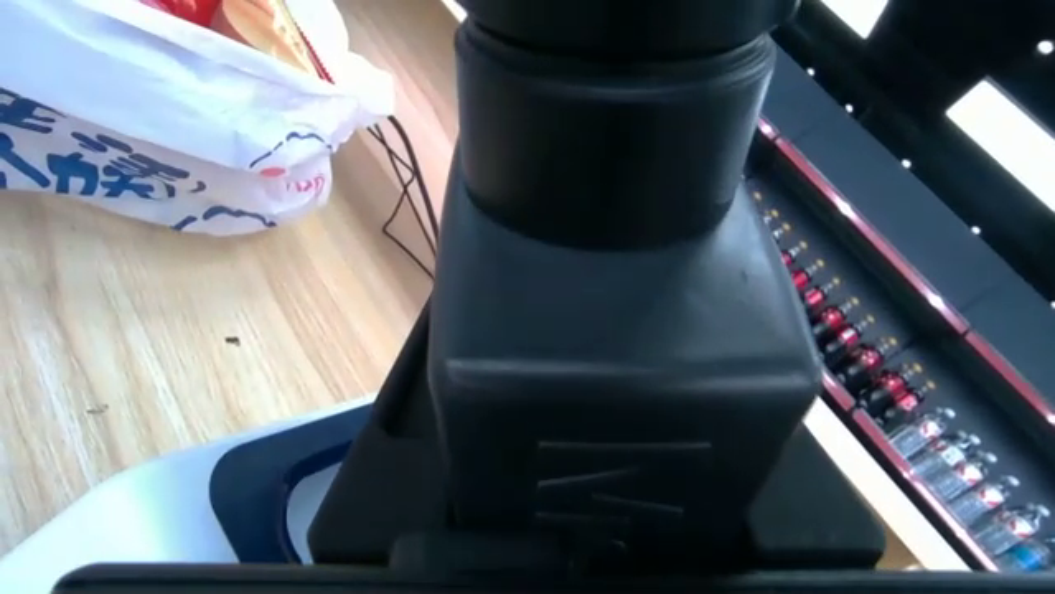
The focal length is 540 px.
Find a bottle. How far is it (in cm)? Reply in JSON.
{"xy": [983, 500], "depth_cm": 141.7}
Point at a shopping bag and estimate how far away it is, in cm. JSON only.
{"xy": [167, 126], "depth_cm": 17.1}
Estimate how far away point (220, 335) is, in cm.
21.4
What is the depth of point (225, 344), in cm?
21.3
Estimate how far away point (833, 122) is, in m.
1.76
